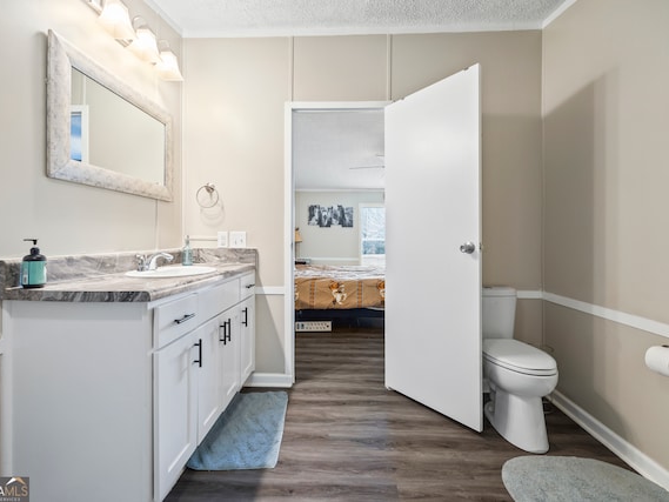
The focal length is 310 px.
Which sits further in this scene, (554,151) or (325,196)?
(325,196)

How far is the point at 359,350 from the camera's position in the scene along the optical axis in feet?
9.92

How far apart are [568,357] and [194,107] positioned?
3117 mm

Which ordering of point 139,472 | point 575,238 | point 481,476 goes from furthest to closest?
point 575,238, point 481,476, point 139,472

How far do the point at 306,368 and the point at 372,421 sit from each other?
88 cm

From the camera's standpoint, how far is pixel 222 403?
168 centimetres

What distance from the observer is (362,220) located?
7.52 metres

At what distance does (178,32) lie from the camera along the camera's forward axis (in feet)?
7.37

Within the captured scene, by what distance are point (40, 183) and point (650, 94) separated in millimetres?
2725

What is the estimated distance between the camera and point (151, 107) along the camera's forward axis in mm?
1932

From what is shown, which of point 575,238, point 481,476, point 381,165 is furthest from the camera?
point 381,165

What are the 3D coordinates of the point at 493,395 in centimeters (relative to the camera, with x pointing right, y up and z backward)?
(96, -87, -187)

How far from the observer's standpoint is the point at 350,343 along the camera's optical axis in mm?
3225

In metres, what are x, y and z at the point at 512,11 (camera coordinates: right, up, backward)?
(1.20, 1.62, -2.10)

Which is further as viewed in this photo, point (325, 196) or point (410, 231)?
point (325, 196)

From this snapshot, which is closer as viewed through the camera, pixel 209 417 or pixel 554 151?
pixel 209 417

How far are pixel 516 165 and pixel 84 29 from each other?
2662mm

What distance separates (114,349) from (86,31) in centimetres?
155

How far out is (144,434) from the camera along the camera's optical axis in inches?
41.6

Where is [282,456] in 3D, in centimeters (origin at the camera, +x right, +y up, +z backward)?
(-26, -103, -153)

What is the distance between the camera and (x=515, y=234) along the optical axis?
222cm

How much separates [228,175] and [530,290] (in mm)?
2376

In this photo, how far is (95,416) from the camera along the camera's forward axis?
106 cm
